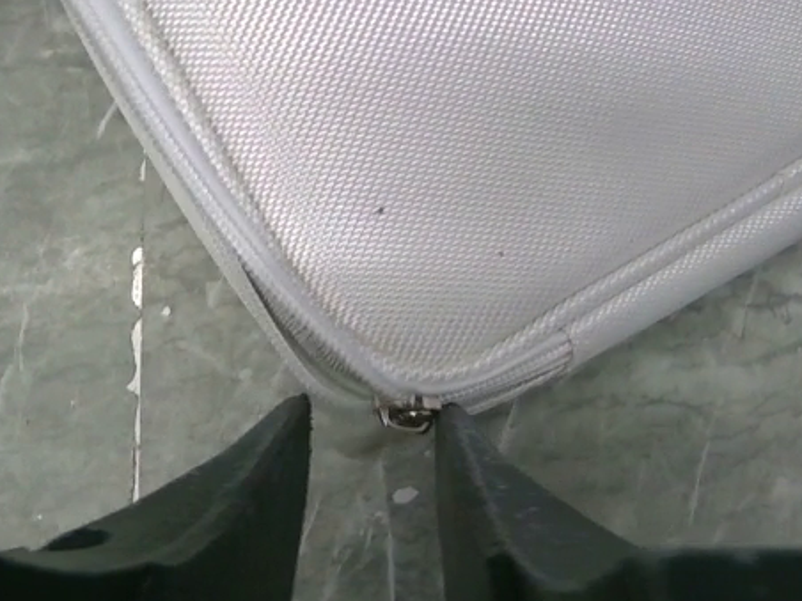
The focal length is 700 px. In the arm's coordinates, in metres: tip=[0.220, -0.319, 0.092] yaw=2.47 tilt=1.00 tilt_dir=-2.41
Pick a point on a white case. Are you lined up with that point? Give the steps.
White case: at (465, 139)
Spot straight below the gripper: (371, 416)
Offset right in the picture ~ 0.016 m
Offset up in the picture ~ 0.057 m
Picture right, in the arm's axes = (cos(yaw), sin(yaw)) = (cos(2.47), sin(2.47)) = (-0.783, 0.622)
Picture up, in the arm's axes = (-sin(yaw), cos(yaw)) = (-0.622, -0.783)
Move = offset right * picture right + offset up * picture up = 0.016 * (-0.783, 0.622) + 0.057 * (-0.622, -0.783) = (-0.048, -0.035) m
Goal = tip + move = (0.220, -0.319) + (-0.048, -0.035) = (0.172, -0.354) m
Length of the move = sqrt((-0.048)**2 + (-0.035)**2) = 0.059 m
Lined up (within 0.02 m)? 0.059 >= 0.02, so no
